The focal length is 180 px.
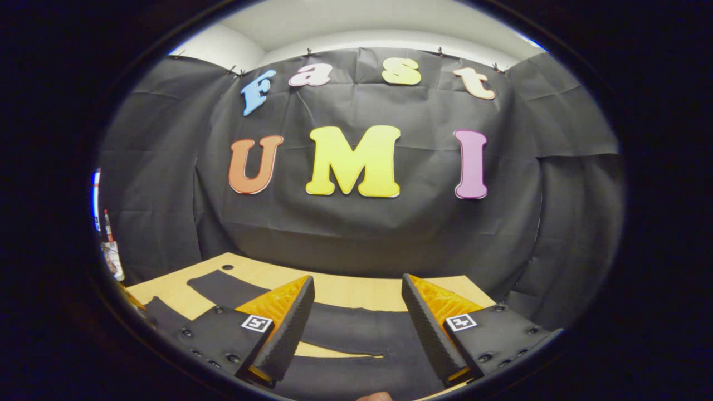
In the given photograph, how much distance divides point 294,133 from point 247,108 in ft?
1.40

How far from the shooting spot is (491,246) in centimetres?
61.6

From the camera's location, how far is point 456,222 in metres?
0.62

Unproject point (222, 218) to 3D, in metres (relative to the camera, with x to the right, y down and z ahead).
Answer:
(-0.690, 0.076, 0.717)

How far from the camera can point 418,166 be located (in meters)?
0.62

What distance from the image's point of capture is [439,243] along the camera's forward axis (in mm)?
636

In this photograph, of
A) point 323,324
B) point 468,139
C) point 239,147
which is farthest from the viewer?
point 239,147

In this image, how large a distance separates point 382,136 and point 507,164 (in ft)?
1.95

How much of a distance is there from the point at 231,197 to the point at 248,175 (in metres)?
0.16

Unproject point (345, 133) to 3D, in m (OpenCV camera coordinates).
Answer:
(-0.050, -0.319, 0.652)

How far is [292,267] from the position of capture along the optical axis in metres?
0.71

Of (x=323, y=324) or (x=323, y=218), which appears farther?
(x=323, y=218)

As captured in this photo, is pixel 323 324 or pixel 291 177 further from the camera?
pixel 291 177

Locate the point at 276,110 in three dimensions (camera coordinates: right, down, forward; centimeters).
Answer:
(-39.2, -51.8, 68.4)

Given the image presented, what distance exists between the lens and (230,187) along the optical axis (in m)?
0.71

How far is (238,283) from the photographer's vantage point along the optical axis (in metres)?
0.47

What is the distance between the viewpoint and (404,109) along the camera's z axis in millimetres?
632

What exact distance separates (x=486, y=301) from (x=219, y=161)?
1.37 m

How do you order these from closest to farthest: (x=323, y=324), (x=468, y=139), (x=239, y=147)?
1. (x=323, y=324)
2. (x=468, y=139)
3. (x=239, y=147)

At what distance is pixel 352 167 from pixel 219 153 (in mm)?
759

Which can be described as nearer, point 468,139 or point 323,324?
point 323,324

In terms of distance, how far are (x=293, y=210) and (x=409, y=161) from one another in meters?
0.49

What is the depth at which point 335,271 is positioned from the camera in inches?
27.33
